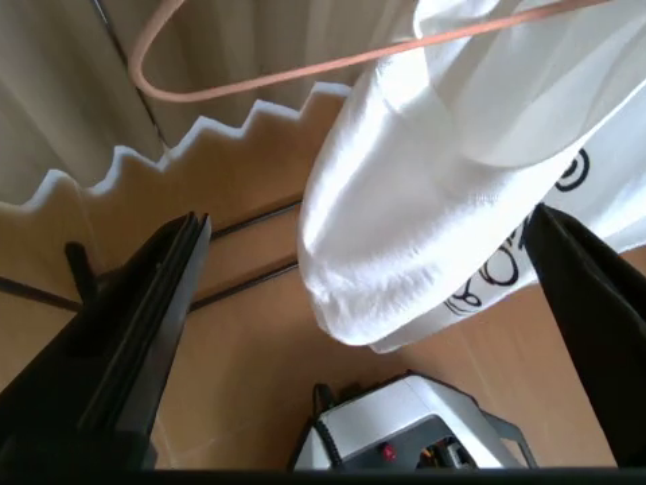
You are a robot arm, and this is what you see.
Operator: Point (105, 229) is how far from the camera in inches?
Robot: Looking through the camera, point (105, 229) is about 46.9 inches away.
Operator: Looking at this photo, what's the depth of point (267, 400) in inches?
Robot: In this image, the depth of point (267, 400) is roughly 44.2 inches.
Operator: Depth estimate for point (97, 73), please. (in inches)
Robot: The camera sees point (97, 73) at a depth of 34.2 inches.
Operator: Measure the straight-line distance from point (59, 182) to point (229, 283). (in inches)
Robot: The vector from point (59, 182) to point (229, 283) has a length of 21.4 inches.
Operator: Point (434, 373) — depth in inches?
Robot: The camera depth at point (434, 373) is 47.3 inches.
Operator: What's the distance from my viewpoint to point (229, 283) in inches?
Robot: The distance from the camera to point (229, 283) comes out to 47.2 inches.
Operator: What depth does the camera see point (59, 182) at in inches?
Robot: Seen from the camera, point (59, 182) lies at a depth of 47.8 inches.
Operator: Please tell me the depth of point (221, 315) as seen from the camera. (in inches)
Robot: Point (221, 315) lies at roughly 46.3 inches from the camera.
